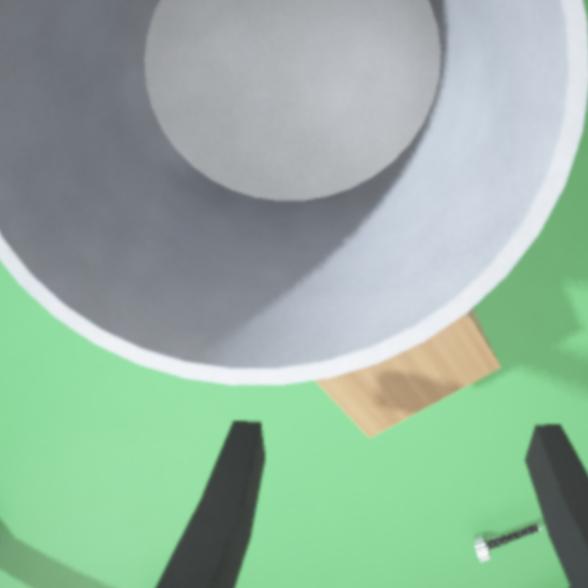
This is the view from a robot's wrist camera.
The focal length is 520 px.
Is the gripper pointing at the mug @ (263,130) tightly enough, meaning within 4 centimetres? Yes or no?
no

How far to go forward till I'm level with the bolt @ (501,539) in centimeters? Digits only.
7.4

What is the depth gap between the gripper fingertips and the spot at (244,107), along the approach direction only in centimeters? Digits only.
6.9

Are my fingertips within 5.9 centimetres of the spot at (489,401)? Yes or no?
no

